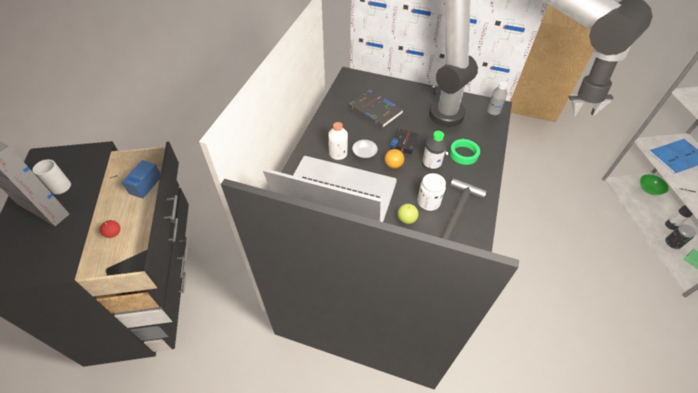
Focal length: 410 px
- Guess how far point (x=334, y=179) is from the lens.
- 4.4 feet
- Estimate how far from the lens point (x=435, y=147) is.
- 4.3 feet
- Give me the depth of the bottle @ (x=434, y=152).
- 4.3 feet
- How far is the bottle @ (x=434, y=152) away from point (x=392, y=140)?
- 0.6 feet
